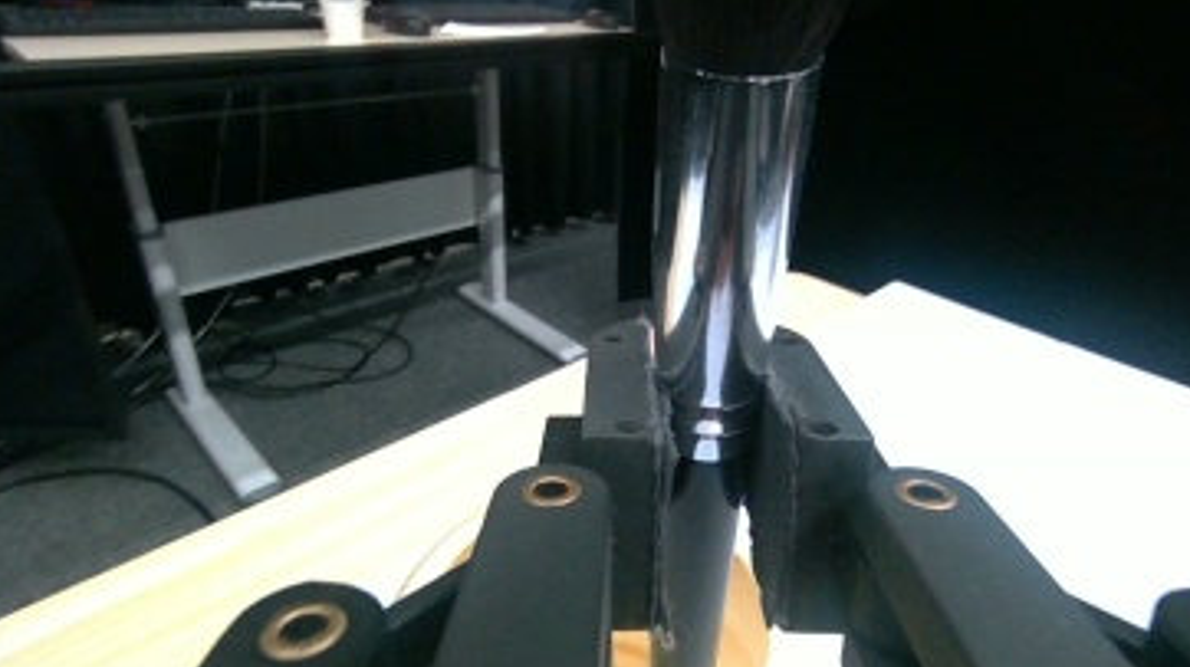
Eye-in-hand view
Please report the distance between the lens and the brush handle located at column 734, row 119. Roughly is fine. Tell me briefly. Its depth is about 0.07 m.
